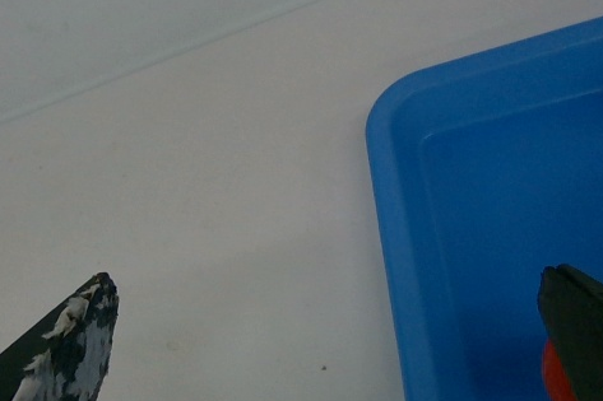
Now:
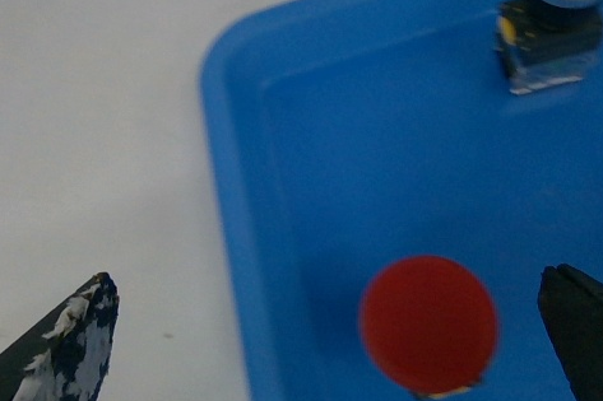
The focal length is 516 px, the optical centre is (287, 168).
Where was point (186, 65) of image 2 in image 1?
[349, 118]
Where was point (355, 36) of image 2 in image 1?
[520, 93]
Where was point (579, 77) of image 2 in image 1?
out of view
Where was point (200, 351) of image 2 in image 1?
[355, 388]
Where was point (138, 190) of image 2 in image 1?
[300, 229]
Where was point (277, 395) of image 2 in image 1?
out of view
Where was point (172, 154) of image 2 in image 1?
[334, 198]
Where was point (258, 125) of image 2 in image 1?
[419, 175]
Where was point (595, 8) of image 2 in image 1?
out of view
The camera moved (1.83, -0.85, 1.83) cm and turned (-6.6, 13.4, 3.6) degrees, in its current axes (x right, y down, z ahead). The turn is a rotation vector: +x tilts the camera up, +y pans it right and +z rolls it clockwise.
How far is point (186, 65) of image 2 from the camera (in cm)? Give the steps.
In image 1: (349, 118)
Lens distortion: small
Without the rotation = (349, 118) rotated by (6.6, -13.4, -3.6) degrees = (222, 57)
Disparity in x = 222 - 186 = 36 px
Pixels from centre = 222 - 287 = -65 px
Depth = (focal length · move right - pixels from centre · move ahead) / disparity = (516 · 1.83 - (-65) · 1.83) / 36 = (944.28 - (-118.95)) / 36 = 1063.23 / 36 = 29.5 cm
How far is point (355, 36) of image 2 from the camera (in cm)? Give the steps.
In image 1: (520, 93)
Lens distortion: small
Without the rotation = (520, 93) rotated by (6.6, -13.4, -3.6) degrees = (384, 28)
Disparity in x = 384 - 355 = 29 px
Pixels from centre = 384 - 287 = 97 px
Depth = (focal length · move right - pixels from centre · move ahead) / disparity = (516 · 1.83 - 97 · 1.83) / 29 = (944.28 - 177.51) / 29 = 766.77 / 29 = 26.4 cm
